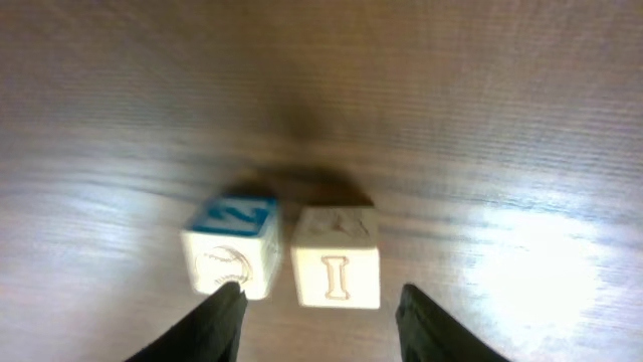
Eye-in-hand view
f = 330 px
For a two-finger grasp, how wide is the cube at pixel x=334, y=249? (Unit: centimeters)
About 3 cm.
